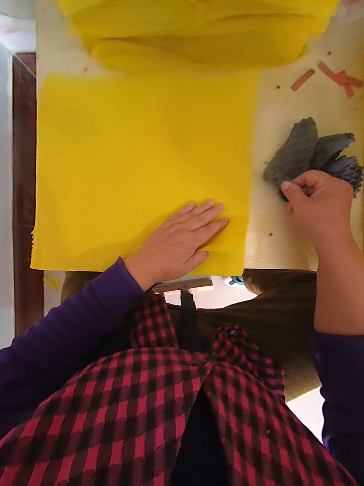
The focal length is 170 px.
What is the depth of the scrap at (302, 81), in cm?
29.9
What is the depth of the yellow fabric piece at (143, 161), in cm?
29.2
